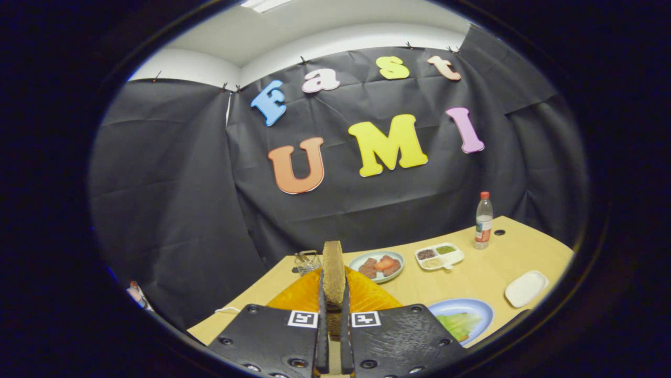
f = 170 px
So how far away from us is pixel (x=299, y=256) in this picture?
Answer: Depth: 56.7 centimeters.
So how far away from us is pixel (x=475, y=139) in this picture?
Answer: Depth: 65.8 centimeters.
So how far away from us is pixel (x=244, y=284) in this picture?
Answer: Depth: 68.0 centimeters.
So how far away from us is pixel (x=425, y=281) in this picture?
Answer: Depth: 38.6 centimeters.
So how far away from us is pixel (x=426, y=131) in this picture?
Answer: Depth: 74.1 centimeters.
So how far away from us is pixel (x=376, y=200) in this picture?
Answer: Depth: 82.0 centimeters.
